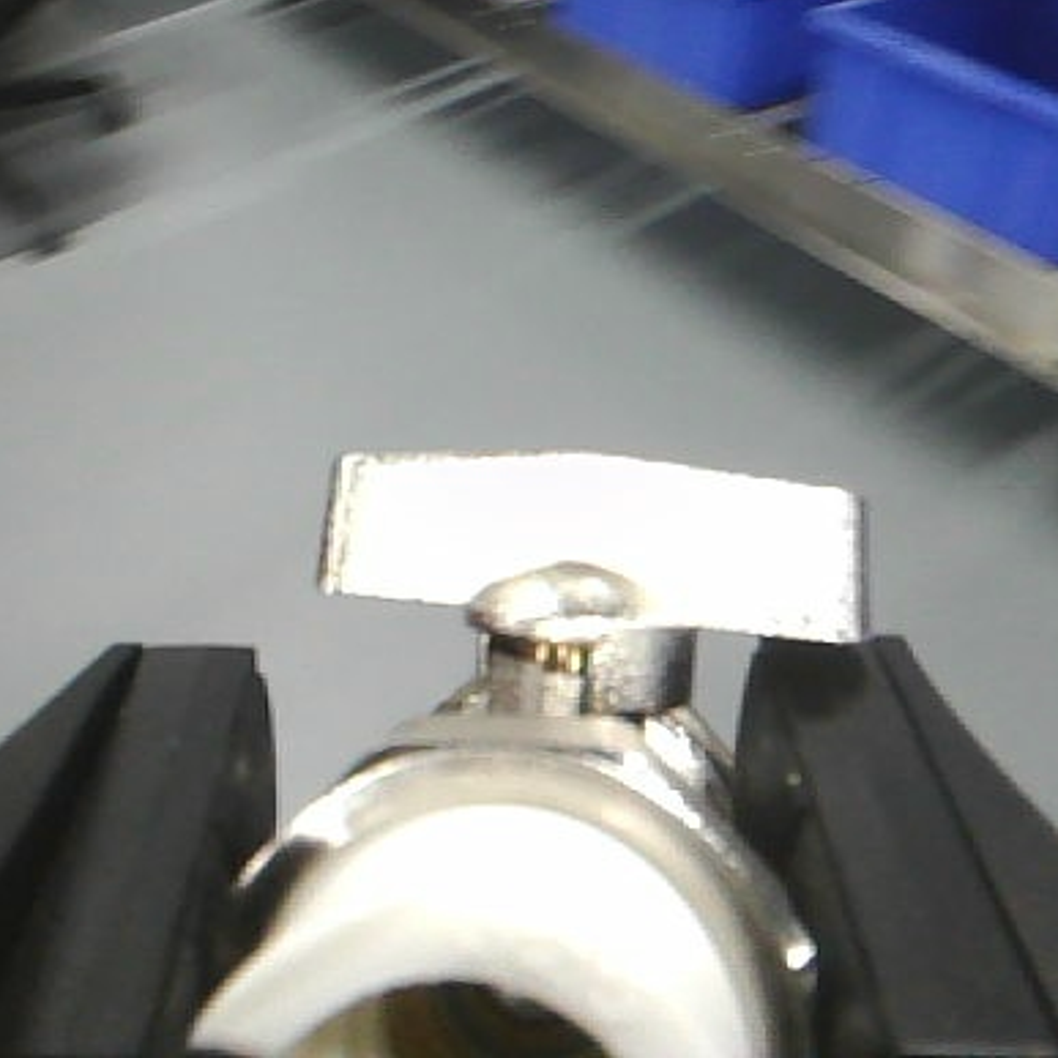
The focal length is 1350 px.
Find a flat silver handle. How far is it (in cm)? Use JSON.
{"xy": [583, 539], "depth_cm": 11.4}
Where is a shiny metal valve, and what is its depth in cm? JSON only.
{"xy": [529, 837], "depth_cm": 9.3}
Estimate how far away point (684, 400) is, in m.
1.713
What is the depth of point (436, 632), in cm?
145.3
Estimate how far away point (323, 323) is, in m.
1.871
